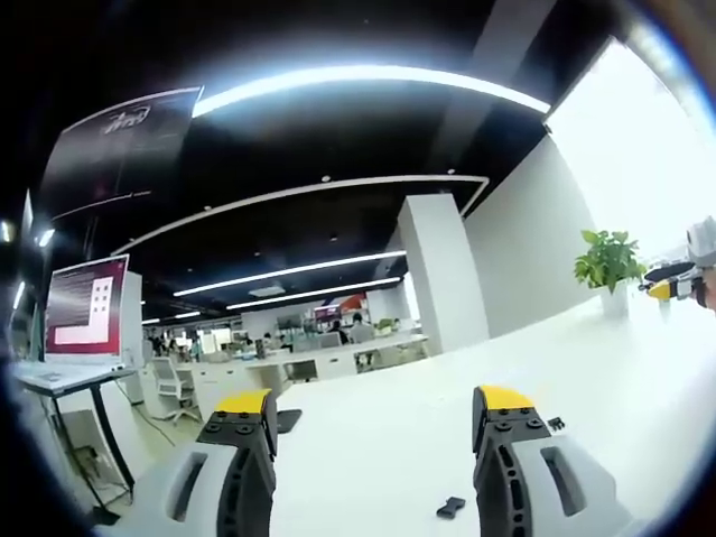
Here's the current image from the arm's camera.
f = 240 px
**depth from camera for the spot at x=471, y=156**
about 228 cm

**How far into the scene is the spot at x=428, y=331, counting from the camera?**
about 281 cm

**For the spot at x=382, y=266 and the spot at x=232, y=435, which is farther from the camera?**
the spot at x=382, y=266

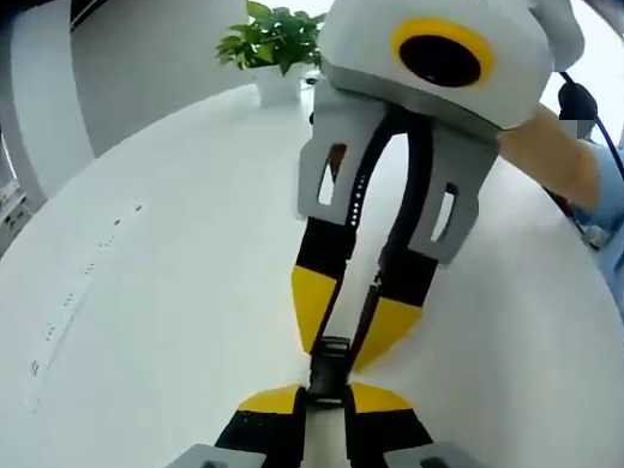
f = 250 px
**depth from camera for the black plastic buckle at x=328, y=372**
about 11 cm

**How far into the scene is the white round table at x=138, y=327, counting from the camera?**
about 14 cm

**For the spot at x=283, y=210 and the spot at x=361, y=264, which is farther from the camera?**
the spot at x=283, y=210

